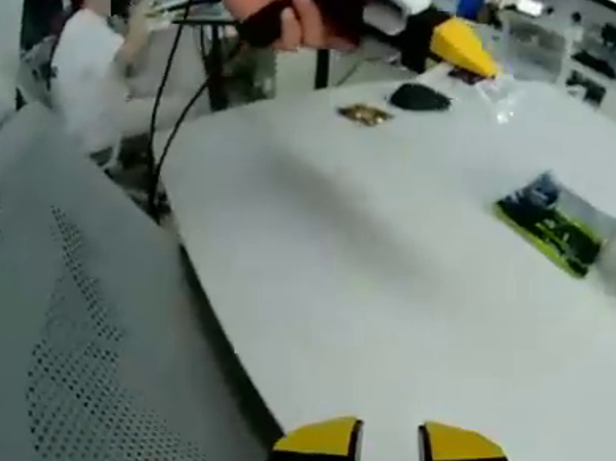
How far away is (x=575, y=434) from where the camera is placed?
0.430ft

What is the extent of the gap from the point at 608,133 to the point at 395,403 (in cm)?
87.7

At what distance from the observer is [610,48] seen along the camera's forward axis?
2530mm

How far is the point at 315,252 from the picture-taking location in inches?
10.03

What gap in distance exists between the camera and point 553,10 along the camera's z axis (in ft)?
9.682

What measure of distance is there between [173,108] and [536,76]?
203.6 centimetres

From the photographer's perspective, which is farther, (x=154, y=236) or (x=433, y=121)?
(x=433, y=121)

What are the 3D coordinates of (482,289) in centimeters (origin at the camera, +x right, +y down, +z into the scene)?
(13.0, 4.3, 22.4)

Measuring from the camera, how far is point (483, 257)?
0.249 m

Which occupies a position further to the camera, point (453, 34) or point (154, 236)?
point (154, 236)

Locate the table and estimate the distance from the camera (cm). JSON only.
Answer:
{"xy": [379, 300], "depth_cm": 22.1}

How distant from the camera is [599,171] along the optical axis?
0.390 metres

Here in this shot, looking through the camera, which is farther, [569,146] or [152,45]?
[152,45]

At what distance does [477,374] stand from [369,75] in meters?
3.051

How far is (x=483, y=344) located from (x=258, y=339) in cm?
14.8

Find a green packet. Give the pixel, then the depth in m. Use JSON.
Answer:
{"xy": [551, 220], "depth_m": 0.280}

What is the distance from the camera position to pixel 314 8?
0.698ft

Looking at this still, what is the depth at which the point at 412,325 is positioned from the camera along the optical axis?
0.205 metres

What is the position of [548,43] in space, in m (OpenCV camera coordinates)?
(1.255, -1.129, 1.315)
